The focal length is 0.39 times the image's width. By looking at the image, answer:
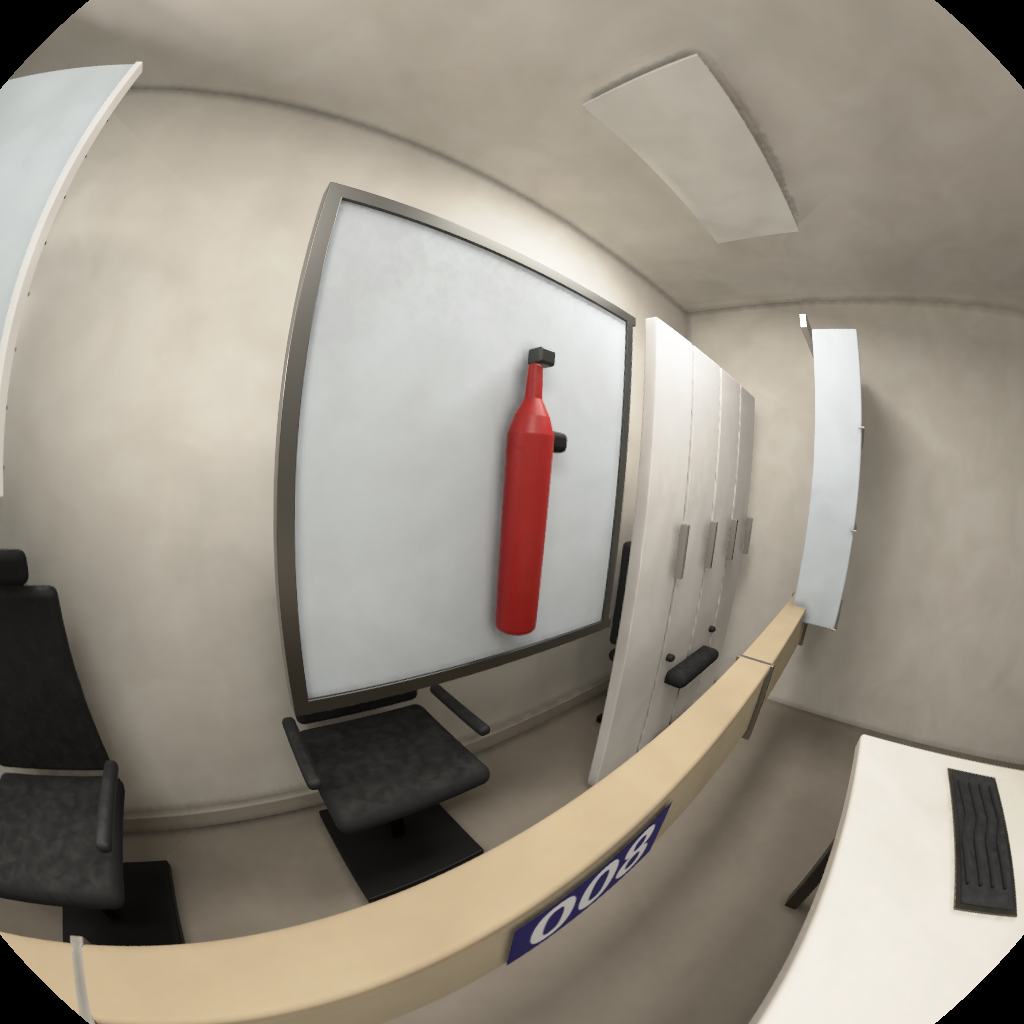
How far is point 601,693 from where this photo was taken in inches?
103.29

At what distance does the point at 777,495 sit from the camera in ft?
7.97

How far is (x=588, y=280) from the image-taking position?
2.05 meters

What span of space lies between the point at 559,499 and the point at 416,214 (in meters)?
0.92

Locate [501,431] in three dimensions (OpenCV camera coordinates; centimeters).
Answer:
(-2.8, -21.6, 106.0)

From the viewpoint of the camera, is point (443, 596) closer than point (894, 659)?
Yes

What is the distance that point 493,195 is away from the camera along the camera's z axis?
1545 millimetres

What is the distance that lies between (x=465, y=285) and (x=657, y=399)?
89.2 centimetres

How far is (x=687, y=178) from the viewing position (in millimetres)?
1240

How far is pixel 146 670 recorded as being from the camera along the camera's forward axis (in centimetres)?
89.5

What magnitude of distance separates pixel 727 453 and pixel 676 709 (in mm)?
1589

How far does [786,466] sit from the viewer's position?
236.7cm

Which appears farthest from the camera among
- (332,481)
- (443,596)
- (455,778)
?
(455,778)

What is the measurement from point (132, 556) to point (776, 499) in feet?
11.45

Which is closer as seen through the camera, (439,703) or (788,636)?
(788,636)

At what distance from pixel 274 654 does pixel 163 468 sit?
2.508ft

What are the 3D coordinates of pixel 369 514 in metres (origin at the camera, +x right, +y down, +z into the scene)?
(-0.316, 0.006, 0.850)

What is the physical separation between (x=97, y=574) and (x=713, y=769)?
1957 millimetres

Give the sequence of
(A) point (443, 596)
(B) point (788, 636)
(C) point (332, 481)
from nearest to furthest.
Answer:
(C) point (332, 481)
(A) point (443, 596)
(B) point (788, 636)

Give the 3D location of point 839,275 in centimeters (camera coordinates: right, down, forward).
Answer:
(208.4, -150.5, 161.8)

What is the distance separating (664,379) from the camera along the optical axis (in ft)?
4.87

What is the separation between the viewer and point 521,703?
2.14 m

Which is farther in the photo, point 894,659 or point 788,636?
point 894,659
